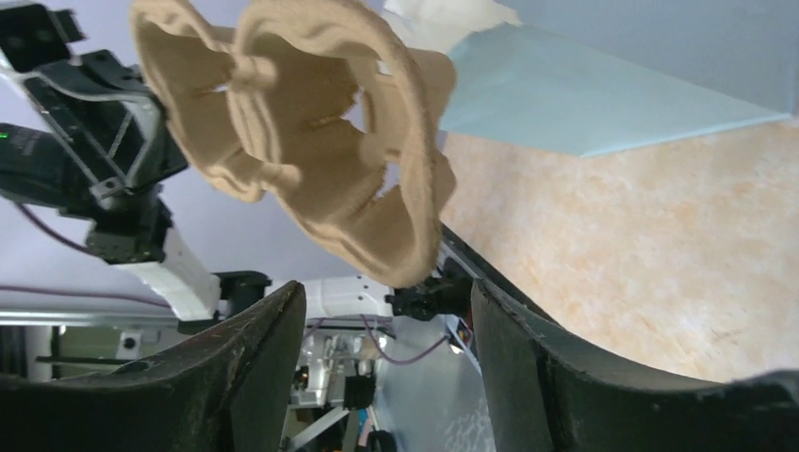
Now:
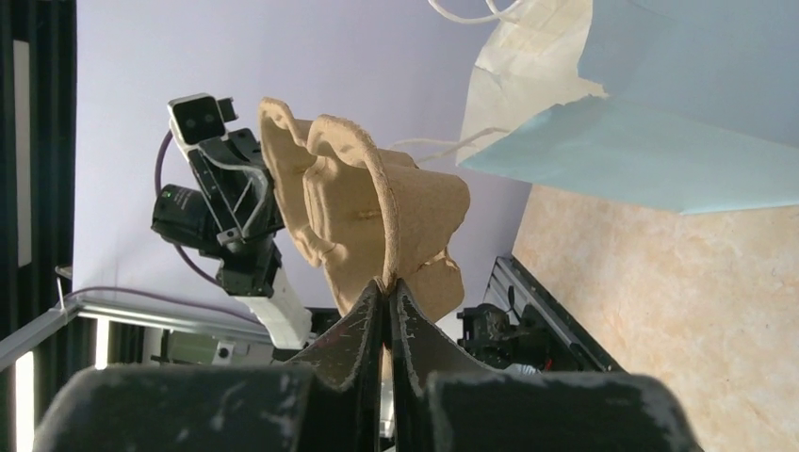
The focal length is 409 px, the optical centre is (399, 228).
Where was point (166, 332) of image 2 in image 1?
[56, 330]
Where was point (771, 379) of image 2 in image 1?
[657, 294]
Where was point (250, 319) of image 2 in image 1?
[157, 303]
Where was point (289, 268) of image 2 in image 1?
[198, 244]
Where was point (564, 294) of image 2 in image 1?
[481, 243]
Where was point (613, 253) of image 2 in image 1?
[524, 200]
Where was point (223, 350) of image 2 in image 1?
[129, 340]
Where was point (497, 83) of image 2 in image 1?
[407, 28]
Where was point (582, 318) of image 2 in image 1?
[499, 264]
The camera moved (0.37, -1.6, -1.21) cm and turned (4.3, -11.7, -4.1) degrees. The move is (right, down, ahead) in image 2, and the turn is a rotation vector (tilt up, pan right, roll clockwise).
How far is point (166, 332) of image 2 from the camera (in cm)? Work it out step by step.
Same point in image 1: (56, 330)
Lens distortion: small
With the camera's turn undone = (56, 330) rotated by (-4.3, 11.7, 4.1) degrees = (168, 328)
Parallax in y = 328 - 332 = -4 px, too small to triangulate
Depth by eye ≈ 97.9 cm
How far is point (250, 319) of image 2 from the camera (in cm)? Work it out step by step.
Same point in image 1: (157, 303)
Lens distortion: small
With the camera's turn undone = (157, 303) rotated by (-4.3, 11.7, 4.1) degrees = (251, 313)
Parallax in y = 313 - 319 = -6 px, too small to triangulate
Depth by eye ≈ 96.7 cm
